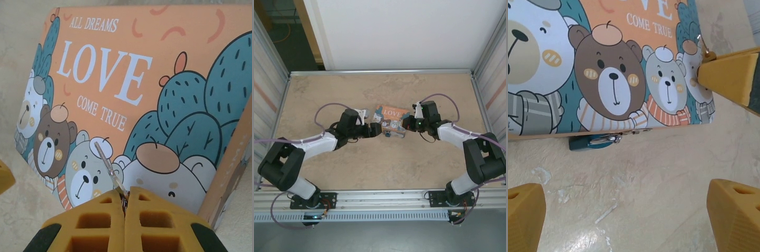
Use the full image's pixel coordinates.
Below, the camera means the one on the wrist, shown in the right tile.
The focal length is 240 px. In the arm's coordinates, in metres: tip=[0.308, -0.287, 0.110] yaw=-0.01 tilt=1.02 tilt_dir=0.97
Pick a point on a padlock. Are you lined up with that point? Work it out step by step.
Padlock: at (594, 140)
Spot straight below the gripper: (527, 188)
Error right in the picture ≈ 0.031 m
Error up in the picture ≈ 0.032 m
Picture right, in the arm's axes = (cos(yaw), sin(yaw)) = (cos(-0.01), sin(-0.01)) = (1.000, -0.010)
Picture up, in the arm's axes = (-sin(yaw), cos(yaw)) = (0.010, 1.000)
Move = error right × picture right + error up × picture up = 0.031 × (1.000, -0.010) + 0.032 × (0.010, 1.000) = (0.031, 0.032) m
Goal = tip + move = (0.308, -0.287) + (0.031, 0.032) = (0.339, -0.255) m
Length of the move = √(0.031² + 0.032²) = 0.045 m
Lined up (within 0.02 m)? 0.045 ≥ 0.02, so no
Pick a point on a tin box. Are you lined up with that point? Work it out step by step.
Tin box: at (630, 36)
Spot straight below the gripper: (527, 188)
Error right in the picture ≈ 0.021 m
Error up in the picture ≈ 0.089 m
Picture right, in the arm's axes = (cos(yaw), sin(yaw)) = (cos(-0.01), sin(-0.01)) = (1.000, -0.010)
Picture up, in the arm's axes = (-sin(yaw), cos(yaw)) = (0.010, 1.000)
Move = error right × picture right + error up × picture up = 0.021 × (1.000, -0.010) + 0.089 × (0.010, 1.000) = (0.022, 0.089) m
Goal = tip + move = (0.308, -0.287) + (0.022, 0.089) = (0.330, -0.198) m
Length of the move = √(0.022² + 0.089²) = 0.092 m
Lined up (within 0.02 m)? 0.092 ≥ 0.02, so no
